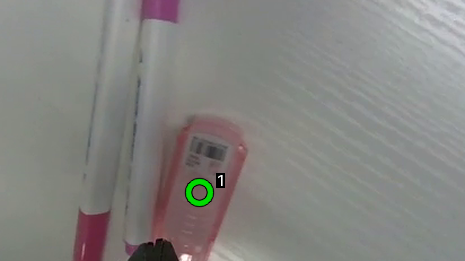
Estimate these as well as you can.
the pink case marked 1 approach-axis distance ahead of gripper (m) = 0.029
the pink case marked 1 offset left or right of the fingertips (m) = 0.016 to the right
